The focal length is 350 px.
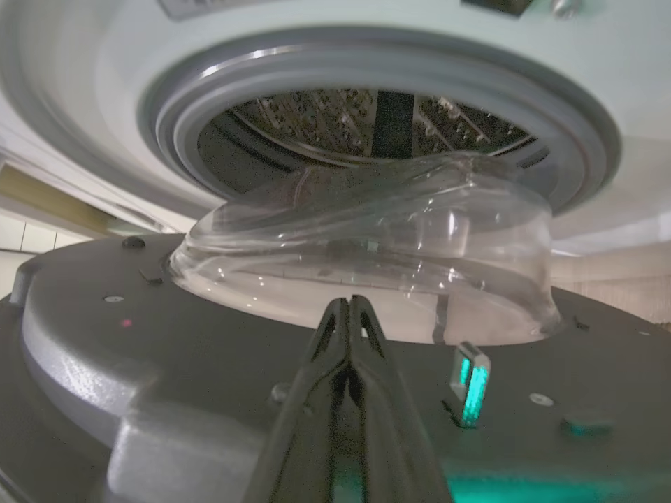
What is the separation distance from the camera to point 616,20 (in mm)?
117

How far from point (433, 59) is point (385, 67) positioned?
2.0cm

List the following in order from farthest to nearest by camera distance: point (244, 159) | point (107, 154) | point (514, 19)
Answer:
point (244, 159) → point (107, 154) → point (514, 19)

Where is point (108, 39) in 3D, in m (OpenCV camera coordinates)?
(-0.104, -0.097, 0.154)

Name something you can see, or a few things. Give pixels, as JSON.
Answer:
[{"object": "opened washing machine door", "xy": [109, 356]}]

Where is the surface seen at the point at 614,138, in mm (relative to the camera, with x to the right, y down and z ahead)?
(153, -62, 179)

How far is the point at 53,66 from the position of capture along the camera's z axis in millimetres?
175

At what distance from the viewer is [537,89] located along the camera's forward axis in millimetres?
155

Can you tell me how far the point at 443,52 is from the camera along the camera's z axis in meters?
0.141

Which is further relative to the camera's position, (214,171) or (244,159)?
(244,159)

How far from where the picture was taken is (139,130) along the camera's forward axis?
236 mm

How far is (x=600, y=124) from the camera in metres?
0.174

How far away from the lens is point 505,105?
157 millimetres

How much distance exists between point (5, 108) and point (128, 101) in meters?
0.084

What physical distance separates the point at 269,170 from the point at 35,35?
0.224 m

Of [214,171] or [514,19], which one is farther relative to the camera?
[214,171]

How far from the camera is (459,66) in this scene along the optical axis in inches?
5.72
